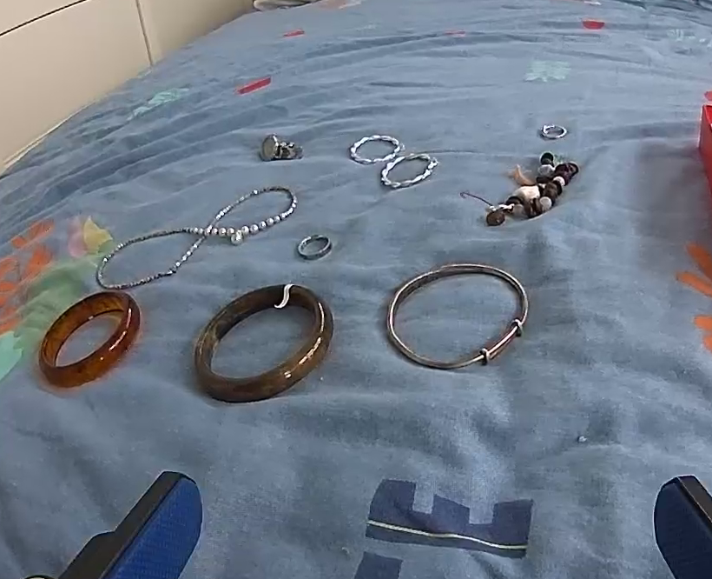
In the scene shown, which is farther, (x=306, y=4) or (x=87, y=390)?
(x=306, y=4)

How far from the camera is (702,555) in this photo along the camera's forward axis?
7.1 cm

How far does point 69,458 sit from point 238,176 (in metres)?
0.270

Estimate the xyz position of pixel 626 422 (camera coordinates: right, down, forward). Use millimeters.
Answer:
(107, 53, 189)

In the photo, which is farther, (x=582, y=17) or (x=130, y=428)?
(x=582, y=17)

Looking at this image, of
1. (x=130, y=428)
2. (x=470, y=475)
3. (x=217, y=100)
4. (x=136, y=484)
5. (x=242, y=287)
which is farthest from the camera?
(x=217, y=100)

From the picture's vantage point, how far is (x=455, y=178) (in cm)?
35.7

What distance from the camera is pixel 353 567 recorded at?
0.173 metres

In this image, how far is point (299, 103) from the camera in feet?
1.754

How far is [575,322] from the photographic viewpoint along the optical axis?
0.233 metres

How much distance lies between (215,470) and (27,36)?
4.581 ft

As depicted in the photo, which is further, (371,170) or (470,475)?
(371,170)

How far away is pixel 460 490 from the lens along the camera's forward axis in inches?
7.34

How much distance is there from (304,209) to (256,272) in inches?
2.78

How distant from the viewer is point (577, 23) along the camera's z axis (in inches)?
29.79

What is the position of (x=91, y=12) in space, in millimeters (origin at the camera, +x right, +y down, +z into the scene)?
(-789, -799, 1268)

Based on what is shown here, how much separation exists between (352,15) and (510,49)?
511 millimetres

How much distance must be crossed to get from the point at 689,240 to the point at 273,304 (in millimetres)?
243

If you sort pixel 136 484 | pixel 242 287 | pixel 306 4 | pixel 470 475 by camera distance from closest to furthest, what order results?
pixel 470 475 < pixel 136 484 < pixel 242 287 < pixel 306 4

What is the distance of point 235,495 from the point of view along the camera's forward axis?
0.665ft

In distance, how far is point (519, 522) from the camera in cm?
17.1

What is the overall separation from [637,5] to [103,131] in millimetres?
1072

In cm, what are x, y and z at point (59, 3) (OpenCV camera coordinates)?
(-83.5, -78.1, 114.9)
